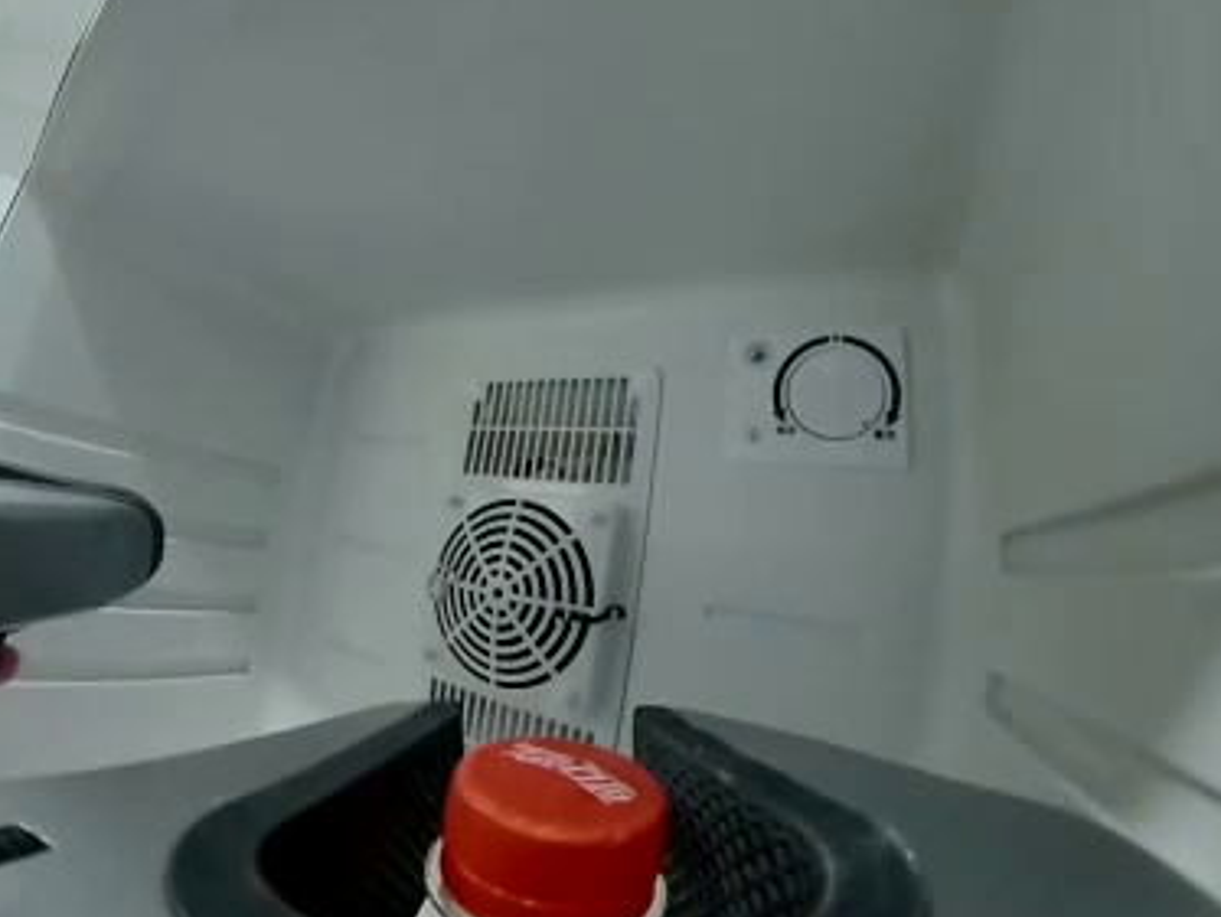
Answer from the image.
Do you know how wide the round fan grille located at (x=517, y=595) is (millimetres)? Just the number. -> 78
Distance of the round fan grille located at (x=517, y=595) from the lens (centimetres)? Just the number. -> 20.8
